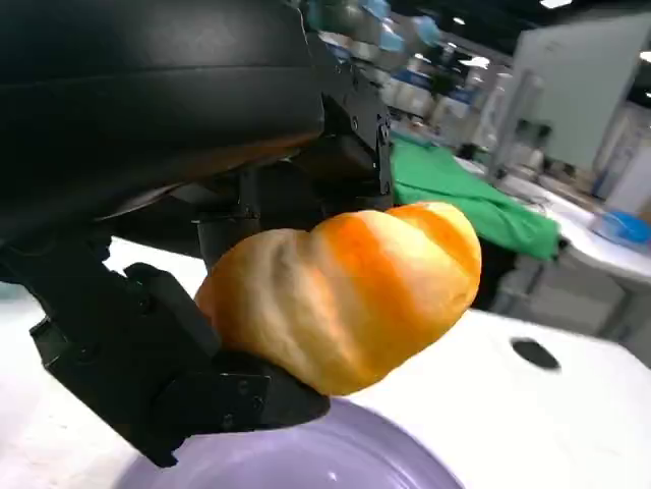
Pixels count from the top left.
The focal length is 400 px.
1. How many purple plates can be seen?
One
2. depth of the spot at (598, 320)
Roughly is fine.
about 97 centimeters
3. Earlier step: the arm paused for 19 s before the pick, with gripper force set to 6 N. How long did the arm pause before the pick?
19 s
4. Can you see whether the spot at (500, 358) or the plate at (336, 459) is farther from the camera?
the spot at (500, 358)
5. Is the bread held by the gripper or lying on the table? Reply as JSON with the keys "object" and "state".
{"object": "bread", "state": "held by the gripper"}
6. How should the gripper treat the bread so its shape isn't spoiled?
Grip it lightly, don't squash it
